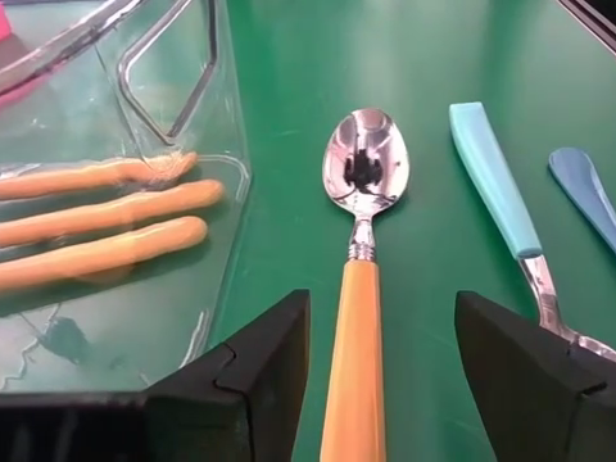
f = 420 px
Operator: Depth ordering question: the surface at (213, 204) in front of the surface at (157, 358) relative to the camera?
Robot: no
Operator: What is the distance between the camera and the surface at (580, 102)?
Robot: 23.4 cm
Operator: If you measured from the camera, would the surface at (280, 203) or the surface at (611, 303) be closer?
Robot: the surface at (611, 303)
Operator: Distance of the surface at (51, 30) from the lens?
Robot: 43.9 cm
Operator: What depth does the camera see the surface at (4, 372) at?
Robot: 15.1 cm
